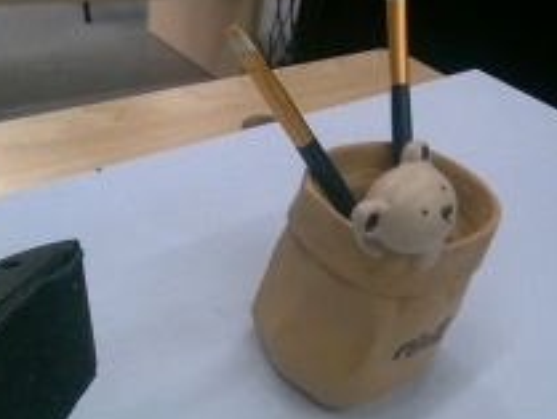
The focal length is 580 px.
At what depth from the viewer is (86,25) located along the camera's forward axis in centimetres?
223.9

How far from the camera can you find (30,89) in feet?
5.90

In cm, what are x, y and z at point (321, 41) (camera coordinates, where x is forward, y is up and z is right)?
(151.8, 42.9, 11.3)

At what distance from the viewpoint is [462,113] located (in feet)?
1.53

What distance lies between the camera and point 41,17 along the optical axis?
222.6 cm

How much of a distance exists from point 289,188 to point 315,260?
148mm

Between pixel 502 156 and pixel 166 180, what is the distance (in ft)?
0.81

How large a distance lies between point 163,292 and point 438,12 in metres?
1.16

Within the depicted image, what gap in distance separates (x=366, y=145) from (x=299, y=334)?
8.0 cm

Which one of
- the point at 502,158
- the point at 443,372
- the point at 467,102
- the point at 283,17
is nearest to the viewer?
the point at 443,372

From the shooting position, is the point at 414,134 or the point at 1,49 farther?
the point at 1,49

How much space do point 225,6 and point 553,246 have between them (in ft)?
5.67

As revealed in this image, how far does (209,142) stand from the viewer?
0.36 meters

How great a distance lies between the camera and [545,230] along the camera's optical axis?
0.35m

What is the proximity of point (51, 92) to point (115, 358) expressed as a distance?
1.75m

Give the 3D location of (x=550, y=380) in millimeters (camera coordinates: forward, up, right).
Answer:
(248, -77, 123)

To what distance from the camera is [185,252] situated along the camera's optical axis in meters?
0.28

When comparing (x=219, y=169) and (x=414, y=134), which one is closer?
(x=219, y=169)

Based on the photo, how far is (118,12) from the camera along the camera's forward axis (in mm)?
2382

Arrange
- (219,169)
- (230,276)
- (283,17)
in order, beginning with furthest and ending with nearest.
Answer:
(283,17) > (219,169) > (230,276)

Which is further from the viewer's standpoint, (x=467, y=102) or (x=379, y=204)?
(x=467, y=102)

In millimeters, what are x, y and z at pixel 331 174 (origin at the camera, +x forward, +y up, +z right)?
(198, 12, 19)

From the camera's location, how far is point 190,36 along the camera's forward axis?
6.882 ft
